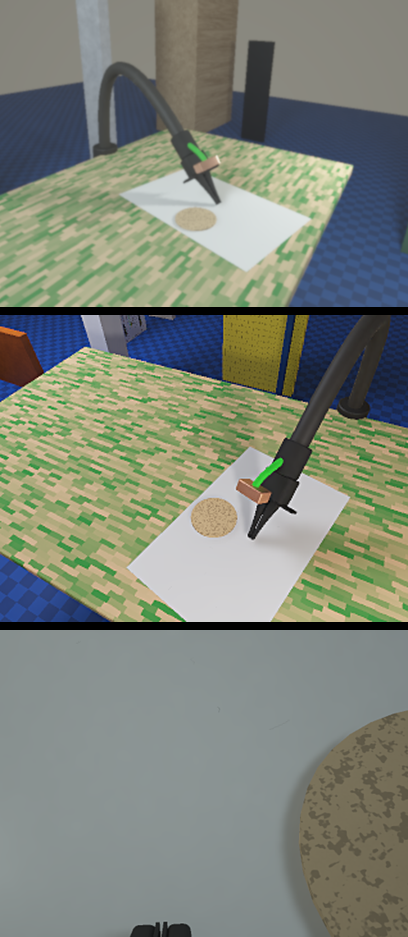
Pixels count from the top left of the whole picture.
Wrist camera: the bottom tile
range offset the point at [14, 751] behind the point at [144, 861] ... 1.4 inches.
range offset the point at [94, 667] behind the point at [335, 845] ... 2.8 inches.
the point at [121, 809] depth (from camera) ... 5.0 inches.
